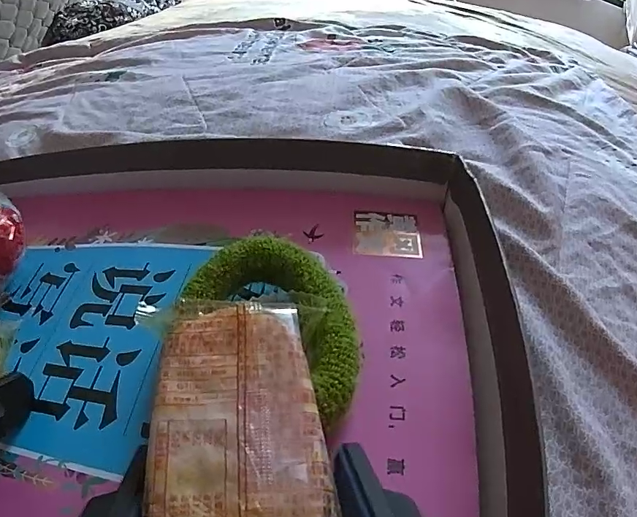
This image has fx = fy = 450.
* **the spot at 564,320 z-depth:** 17.4cm
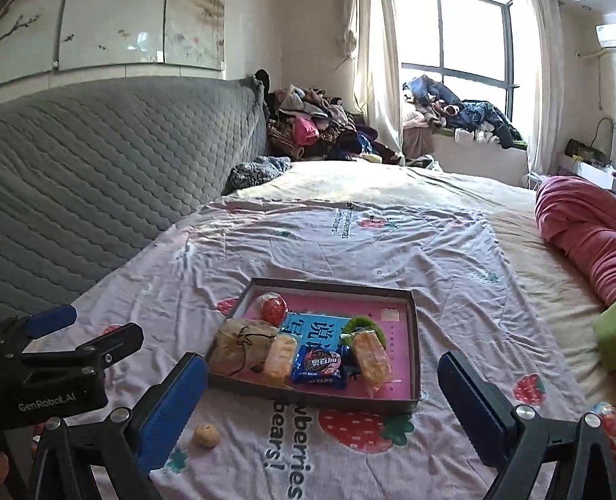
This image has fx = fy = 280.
* **the spot at 382,110 z-depth:** 219.2cm
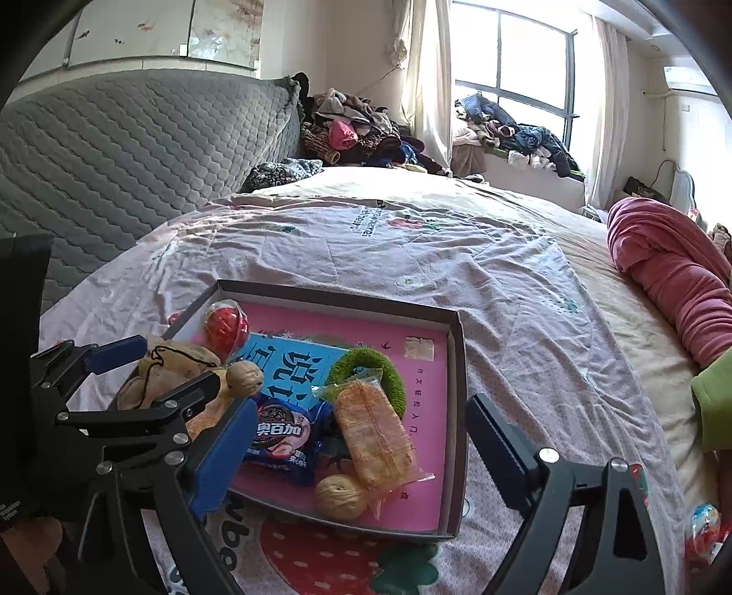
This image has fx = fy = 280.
* **the spot at 160,213 z-depth:** 63.4cm
